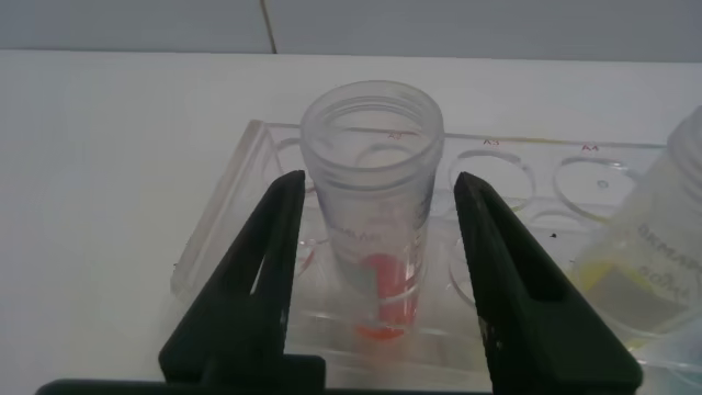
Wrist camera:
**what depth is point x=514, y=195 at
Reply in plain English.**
Estimated at 8.3 inches.

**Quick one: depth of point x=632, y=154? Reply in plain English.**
It's roughly 8.8 inches from the lens.

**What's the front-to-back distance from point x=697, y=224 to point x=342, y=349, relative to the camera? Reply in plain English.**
It's 2.6 inches deeper.

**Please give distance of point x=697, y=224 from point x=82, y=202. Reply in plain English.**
About 11.9 inches apart.

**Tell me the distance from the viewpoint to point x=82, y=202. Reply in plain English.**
Around 9.1 inches.

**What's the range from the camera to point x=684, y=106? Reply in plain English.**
Point x=684, y=106 sits about 9.6 inches away.

